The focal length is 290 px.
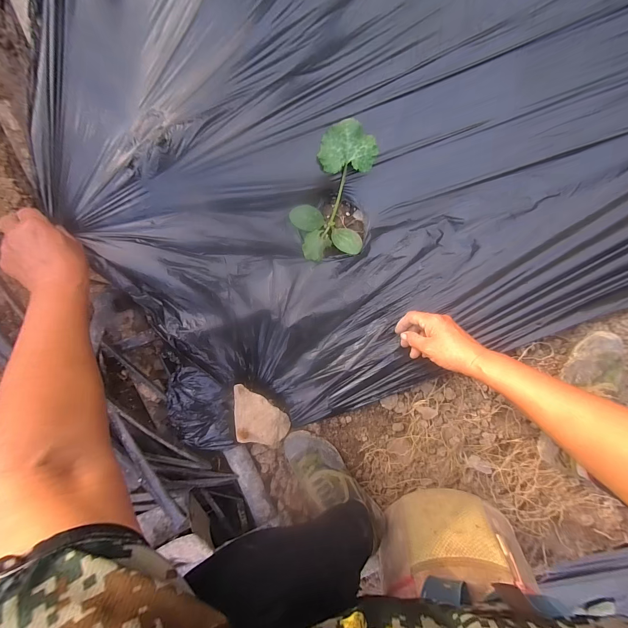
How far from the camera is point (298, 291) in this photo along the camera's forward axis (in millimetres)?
505

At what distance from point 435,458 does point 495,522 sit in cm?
12.7

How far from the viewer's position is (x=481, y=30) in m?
0.448

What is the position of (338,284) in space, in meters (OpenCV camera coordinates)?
(0.042, -0.052, 0.515)

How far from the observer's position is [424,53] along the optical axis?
0.444 metres

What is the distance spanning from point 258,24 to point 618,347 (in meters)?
0.742

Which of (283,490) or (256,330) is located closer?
(256,330)

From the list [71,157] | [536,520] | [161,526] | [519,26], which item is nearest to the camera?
[71,157]

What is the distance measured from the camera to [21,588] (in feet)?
0.480

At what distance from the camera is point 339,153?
0.458m

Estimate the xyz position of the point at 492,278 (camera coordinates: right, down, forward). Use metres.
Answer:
(0.319, -0.063, 0.522)

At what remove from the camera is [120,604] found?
151 mm

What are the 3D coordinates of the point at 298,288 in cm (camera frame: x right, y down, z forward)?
(-2.6, -4.3, 50.6)

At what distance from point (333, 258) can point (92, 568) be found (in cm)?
45.7

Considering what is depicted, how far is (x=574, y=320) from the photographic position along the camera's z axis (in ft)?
1.652

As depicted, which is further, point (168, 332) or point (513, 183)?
point (513, 183)

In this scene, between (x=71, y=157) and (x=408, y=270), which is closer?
(x=71, y=157)

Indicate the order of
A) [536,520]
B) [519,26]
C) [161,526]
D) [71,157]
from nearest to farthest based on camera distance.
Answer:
[71,157] → [519,26] → [161,526] → [536,520]

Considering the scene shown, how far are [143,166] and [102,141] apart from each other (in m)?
0.071

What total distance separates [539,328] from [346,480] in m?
0.427

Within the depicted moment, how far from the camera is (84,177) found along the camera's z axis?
41.2 centimetres

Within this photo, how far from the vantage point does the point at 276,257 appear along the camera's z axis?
1.645 ft

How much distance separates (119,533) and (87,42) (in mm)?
556
